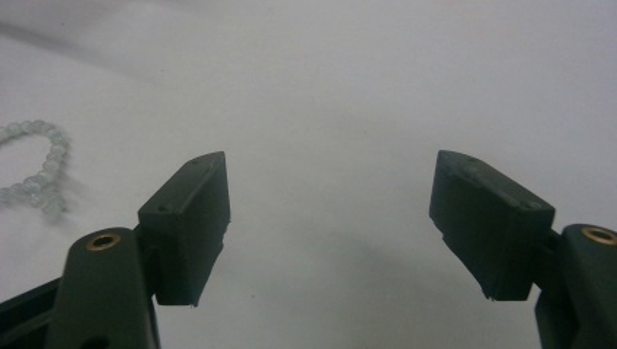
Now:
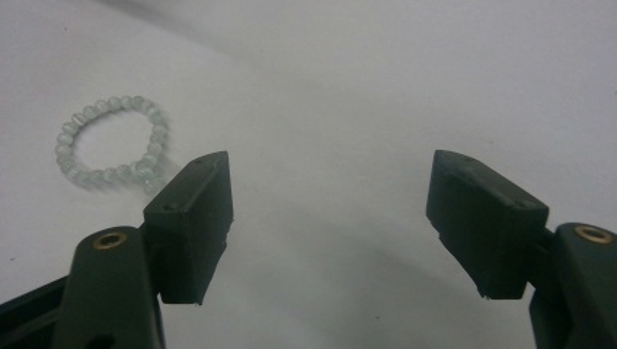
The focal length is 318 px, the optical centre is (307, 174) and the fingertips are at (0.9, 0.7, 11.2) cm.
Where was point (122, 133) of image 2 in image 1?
[23, 155]
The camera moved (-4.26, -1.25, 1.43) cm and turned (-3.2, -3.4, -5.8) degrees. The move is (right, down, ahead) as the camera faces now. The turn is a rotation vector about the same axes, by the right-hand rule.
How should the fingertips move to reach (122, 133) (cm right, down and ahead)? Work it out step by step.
In image 1: (23, 155)
Lens distortion: small
Corrected for the turn = (23, 155) rotated by (3.2, 3.4, 5.8) degrees = (57, 112)
Disparity in x = 57 − 122 = -65 px
Pixels from centre = 57 − 307 = -250 px
Depth = (focal length × move right − pixels from centre × move ahead) / disparity = (318 × (-4.26) − (-250) × 1.43) / (-65) = (-1354.68 − (-357.5)) / (-65) = -997.18 / (-65) = 15.3 cm
Right of the camera = (x − centre x) × depth / focal length = (122 − 307) × 15.3 / 318 = -8.9 cm
Down from the camera = (y − centre y) × depth / focal length = (133 − 174) × 15.3 / 318 = -2.0 cm
Offset = (right, down, depth) − fingertips = (-8.9, -2.0, 15.3) − (0.9, 0.7, 11.2) = (-9.8, -2.7, 4.1) cm
Would the fingertips close on that exact spot? no
